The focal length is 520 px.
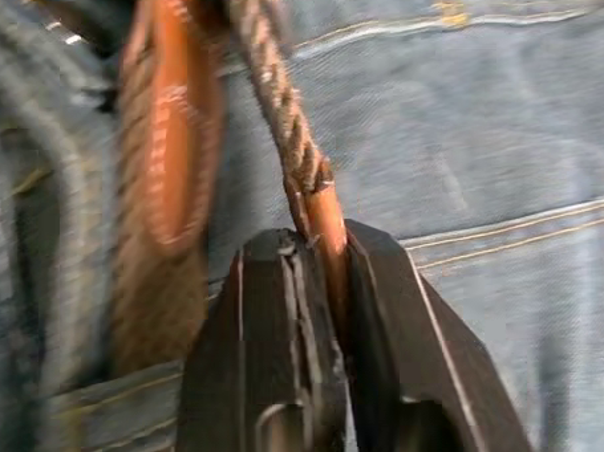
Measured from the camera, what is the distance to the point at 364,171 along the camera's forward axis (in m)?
0.15

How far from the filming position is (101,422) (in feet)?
0.29

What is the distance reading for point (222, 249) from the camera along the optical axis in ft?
0.41

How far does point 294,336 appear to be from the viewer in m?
0.07

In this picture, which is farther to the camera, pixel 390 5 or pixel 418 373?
pixel 390 5

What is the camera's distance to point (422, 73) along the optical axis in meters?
0.18

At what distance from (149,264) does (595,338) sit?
15.5cm

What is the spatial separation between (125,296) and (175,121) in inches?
1.42

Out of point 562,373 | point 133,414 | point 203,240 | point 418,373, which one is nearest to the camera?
point 418,373

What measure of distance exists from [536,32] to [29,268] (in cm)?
20.8

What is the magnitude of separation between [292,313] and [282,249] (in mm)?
15

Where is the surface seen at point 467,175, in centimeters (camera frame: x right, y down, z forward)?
(5.4, -1.7, 17.4)

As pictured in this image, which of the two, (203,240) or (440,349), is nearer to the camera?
(440,349)

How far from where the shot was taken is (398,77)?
173 mm

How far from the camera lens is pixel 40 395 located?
91 millimetres

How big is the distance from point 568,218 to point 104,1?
0.16m

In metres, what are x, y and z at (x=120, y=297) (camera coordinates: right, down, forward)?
(-0.033, 0.013, 0.094)

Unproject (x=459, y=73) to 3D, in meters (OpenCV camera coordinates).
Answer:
(0.056, -0.055, 0.189)

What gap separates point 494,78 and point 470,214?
0.06 metres

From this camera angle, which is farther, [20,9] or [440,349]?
[20,9]

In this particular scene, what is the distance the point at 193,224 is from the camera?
10.4cm

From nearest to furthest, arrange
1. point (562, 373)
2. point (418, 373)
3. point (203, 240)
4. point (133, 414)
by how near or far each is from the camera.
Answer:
point (418, 373), point (133, 414), point (203, 240), point (562, 373)

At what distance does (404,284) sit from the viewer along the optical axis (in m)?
0.07
